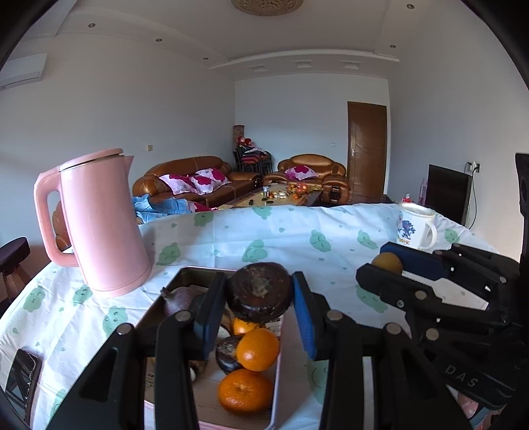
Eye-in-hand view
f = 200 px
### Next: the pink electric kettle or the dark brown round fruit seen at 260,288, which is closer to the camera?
the dark brown round fruit

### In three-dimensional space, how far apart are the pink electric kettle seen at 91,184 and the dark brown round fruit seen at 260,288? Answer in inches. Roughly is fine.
11 inches

